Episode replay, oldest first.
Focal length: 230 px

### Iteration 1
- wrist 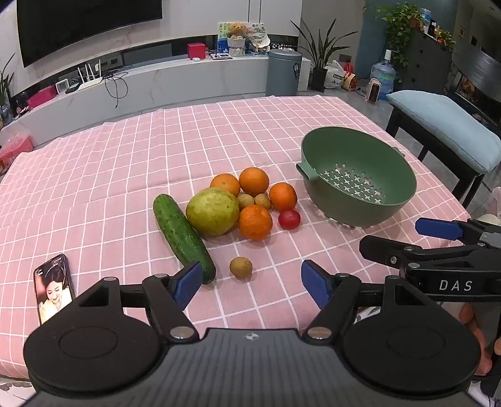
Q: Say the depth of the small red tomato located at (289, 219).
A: about 12.5 inches

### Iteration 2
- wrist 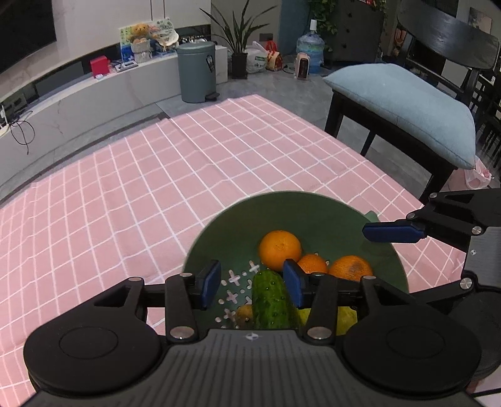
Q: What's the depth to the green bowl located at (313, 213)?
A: about 9.5 inches
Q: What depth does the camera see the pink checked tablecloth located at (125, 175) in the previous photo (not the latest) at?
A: about 15.6 inches
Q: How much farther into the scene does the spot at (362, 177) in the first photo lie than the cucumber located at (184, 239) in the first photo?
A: about 5.6 inches

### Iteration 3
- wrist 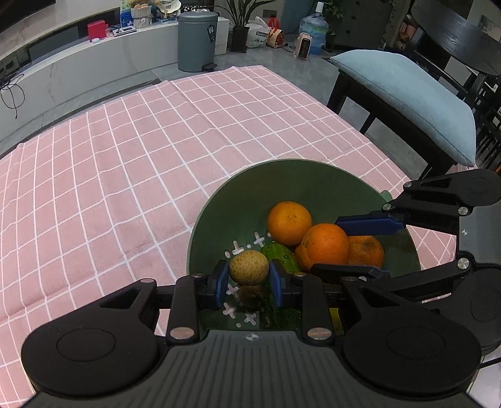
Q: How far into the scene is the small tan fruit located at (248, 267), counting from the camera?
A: about 6.0 inches
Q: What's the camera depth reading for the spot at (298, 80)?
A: about 57.6 inches
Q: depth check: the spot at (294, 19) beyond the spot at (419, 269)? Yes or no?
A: yes
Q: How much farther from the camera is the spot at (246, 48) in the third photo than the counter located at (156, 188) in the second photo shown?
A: 53.7 inches
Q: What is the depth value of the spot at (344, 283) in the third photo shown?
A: about 3.9 inches
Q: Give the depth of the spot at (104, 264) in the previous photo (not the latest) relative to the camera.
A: about 9.8 inches
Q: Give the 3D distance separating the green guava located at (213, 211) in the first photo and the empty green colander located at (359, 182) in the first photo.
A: about 11.3 inches
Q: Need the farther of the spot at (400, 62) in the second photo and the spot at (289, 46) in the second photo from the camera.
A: the spot at (289, 46) in the second photo
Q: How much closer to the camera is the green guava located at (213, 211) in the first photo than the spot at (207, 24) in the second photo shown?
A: 45.6 inches
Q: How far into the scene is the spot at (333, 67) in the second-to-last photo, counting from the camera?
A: about 88.4 inches
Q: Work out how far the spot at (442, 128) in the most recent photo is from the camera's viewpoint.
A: about 14.5 inches
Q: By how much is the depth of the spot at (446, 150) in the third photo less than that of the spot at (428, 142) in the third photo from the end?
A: 8.6 inches
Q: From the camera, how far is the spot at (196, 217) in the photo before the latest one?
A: about 12.1 inches
